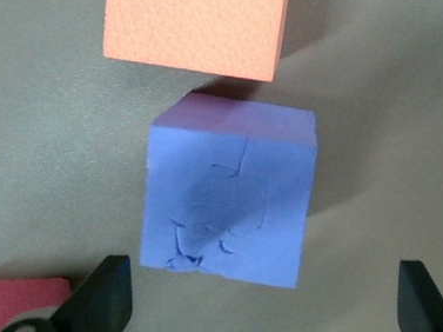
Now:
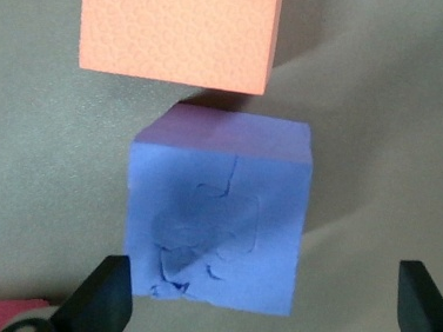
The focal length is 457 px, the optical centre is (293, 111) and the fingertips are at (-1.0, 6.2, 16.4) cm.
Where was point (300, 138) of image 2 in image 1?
[305, 124]
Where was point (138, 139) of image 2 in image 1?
[155, 123]
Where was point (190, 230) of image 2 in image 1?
[204, 207]
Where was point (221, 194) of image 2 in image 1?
[232, 174]
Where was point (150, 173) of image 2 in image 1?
[167, 154]
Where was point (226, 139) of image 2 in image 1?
[236, 124]
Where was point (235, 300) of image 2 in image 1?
[245, 273]
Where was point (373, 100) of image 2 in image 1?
[374, 90]
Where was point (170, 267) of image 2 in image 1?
[185, 242]
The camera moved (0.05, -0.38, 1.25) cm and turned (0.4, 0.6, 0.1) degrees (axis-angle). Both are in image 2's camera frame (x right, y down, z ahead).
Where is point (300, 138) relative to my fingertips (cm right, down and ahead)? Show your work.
Match in image 1: (305, 124)
Lens distortion: small
Without the rotation = (305, 124) rotated by (-0.4, -0.6, -0.1) degrees = (300, 127)
Disparity in y = 127 - 138 = -11 px
Pixels from centre = 127 - 111 = 16 px
Depth = (focal length * move down - pixels from centre * move ahead) / disparity = (457 * (-0.38) - 16 * 1.25) / (-11) = (-173.66 - 20) / (-11) = -193.66 / (-11) = 17.6 cm
Right of the camera = (x - centre x) * depth / focal length = (300 - 293) * 17.6 / 457 = 0.3 cm
Down from the camera = (y - centre y) * depth / focal length = (138 - 111) * 17.6 / 457 = 1.0 cm
From the fingertips = (right, down, depth) - fingertips = (0.3, 1.0, 17.6) - (-1.0, 6.2, 16.4) = (1.3, -5.2, 1.2) cm
Between the fingers? no
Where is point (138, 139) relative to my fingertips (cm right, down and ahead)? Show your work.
Match in image 1: (155, 123)
Lens distortion: small
Without the rotation = (155, 123) rotated by (-0.4, -0.6, -0.1) degrees = (150, 126)
Disparity in y = 126 - 139 = -13 px
Pixels from centre = 126 - 111 = 15 px
Depth = (focal length * move down - pixels from centre * move ahead) / disparity = (457 * (-0.38) - 15 * 1.25) / (-13) = (-173.66 - 18.75) / (-13) = -192.41 / (-13) = 14.8 cm
Right of the camera = (x - centre x) * depth / focal length = (138 - 293) * 14.8 / 457 = -5.0 cm
Down from the camera = (y - centre y) * depth / focal length = (139 - 111) * 14.8 / 457 = 0.9 cm
From the fingertips = (right, down, depth) - fingertips = (-5.0, 0.9, 14.8) - (-1.0, 6.2, 16.4) = (-4.0, -5.3, -1.6) cm
Between the fingers? no
